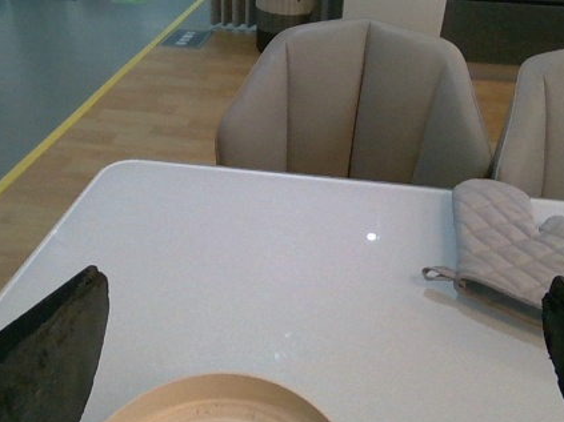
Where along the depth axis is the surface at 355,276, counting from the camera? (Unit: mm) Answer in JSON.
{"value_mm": 623}

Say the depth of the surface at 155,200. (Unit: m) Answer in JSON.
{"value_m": 0.756}

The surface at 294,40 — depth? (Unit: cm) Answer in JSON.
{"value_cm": 86.6}

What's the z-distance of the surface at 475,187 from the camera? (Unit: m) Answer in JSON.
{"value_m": 0.748}

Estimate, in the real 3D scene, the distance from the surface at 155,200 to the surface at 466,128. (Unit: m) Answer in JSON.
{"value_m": 0.489}

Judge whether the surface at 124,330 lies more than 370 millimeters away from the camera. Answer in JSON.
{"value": true}

